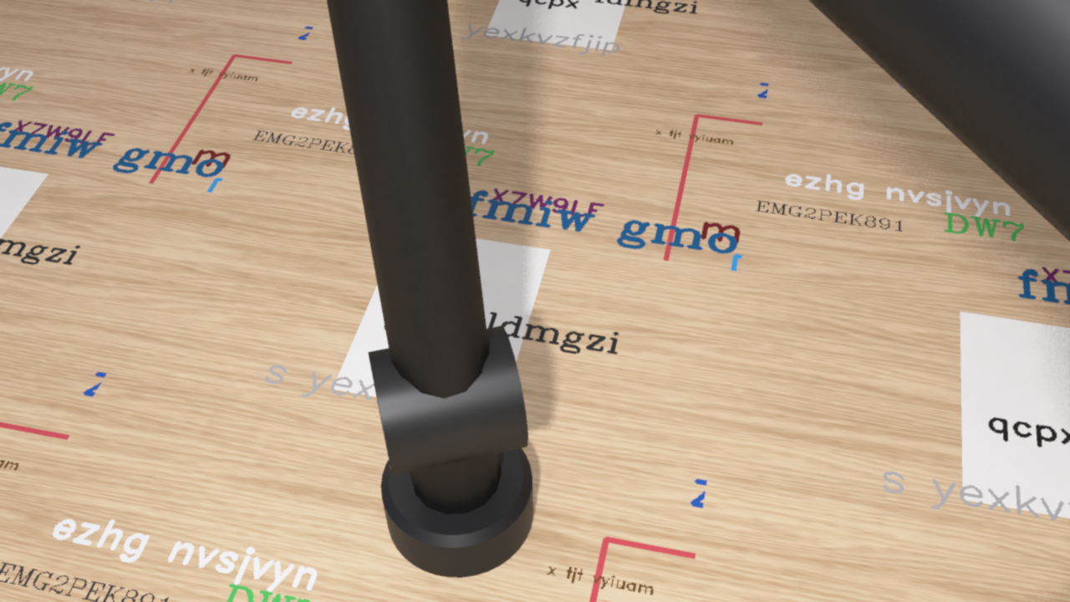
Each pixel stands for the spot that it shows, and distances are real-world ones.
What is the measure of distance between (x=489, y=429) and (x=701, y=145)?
1.101ft

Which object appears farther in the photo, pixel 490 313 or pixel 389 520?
pixel 490 313

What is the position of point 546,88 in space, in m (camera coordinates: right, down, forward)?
(0.008, -0.144, 0.805)

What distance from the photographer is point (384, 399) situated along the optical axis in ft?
1.583

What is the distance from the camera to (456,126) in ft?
1.416

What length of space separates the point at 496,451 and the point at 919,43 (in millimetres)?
339

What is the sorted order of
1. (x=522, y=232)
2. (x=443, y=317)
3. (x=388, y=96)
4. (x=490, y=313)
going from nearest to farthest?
(x=388, y=96) → (x=443, y=317) → (x=490, y=313) → (x=522, y=232)

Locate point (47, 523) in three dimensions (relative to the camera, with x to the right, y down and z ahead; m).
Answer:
(-0.238, 0.109, 0.582)

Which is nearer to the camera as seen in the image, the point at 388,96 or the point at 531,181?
the point at 388,96

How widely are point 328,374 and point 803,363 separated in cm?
25.6

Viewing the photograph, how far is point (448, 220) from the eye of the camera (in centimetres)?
44.3

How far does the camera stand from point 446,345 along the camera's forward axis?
0.471m

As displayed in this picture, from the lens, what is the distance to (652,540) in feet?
1.872

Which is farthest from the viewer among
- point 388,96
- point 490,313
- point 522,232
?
point 522,232

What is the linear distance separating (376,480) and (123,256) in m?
0.229

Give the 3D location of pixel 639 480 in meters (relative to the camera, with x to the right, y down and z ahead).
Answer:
(0.052, 0.089, 0.594)

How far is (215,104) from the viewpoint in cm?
80.0

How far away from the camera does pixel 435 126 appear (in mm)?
422

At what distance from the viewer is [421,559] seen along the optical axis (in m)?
0.550

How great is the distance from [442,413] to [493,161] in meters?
0.302

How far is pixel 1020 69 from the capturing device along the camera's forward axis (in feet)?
0.589

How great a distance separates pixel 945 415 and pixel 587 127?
0.295 m

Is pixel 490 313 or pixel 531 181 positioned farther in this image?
pixel 531 181
